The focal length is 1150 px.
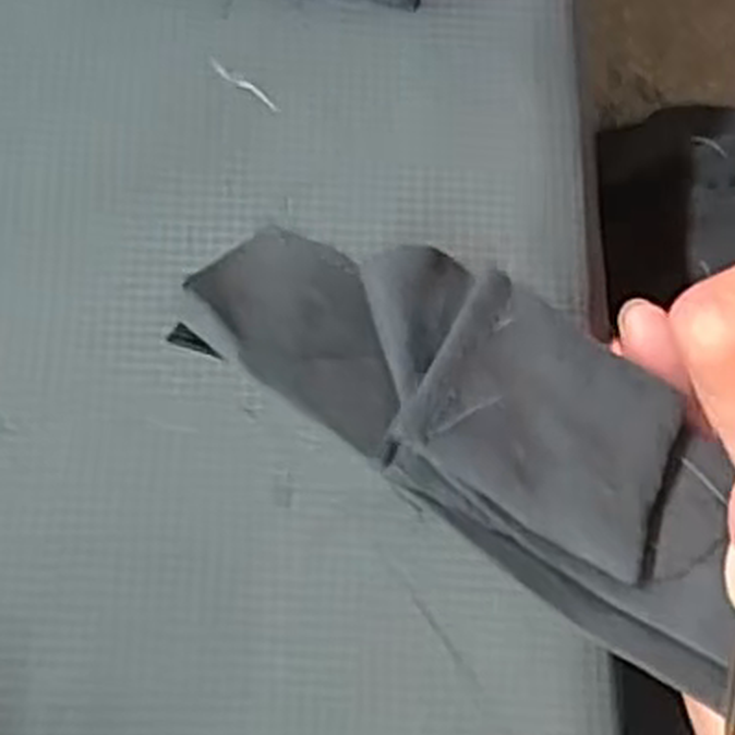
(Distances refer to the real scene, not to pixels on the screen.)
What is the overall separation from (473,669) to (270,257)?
4.56 inches

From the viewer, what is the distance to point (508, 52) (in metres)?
0.31

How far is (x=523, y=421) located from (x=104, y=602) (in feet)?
0.42

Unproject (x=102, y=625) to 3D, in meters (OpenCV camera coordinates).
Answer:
(-0.064, 0.062, 0.292)

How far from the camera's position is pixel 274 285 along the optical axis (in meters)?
0.23

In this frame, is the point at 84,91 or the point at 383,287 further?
the point at 84,91

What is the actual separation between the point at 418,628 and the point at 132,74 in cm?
16.6

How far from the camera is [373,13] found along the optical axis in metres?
0.31

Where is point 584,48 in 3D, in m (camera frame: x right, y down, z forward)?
(0.231, -0.339, 1.180)

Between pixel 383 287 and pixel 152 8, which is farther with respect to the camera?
pixel 152 8

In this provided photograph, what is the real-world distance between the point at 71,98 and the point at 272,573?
0.14m

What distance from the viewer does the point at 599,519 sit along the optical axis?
0.21 metres

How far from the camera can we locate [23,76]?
1.041ft

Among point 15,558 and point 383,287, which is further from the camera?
point 15,558

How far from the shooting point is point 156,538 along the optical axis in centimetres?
29.5

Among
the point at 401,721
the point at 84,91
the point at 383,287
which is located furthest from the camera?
the point at 84,91

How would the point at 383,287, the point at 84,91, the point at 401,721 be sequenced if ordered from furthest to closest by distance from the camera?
the point at 84,91 > the point at 401,721 > the point at 383,287

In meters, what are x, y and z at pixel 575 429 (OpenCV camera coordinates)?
(0.040, 0.012, 0.219)

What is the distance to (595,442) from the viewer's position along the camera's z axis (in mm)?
219

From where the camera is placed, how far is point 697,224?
39.3cm

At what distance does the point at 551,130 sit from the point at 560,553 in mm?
137

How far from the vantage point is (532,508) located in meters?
0.21

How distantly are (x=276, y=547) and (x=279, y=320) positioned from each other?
0.09 m
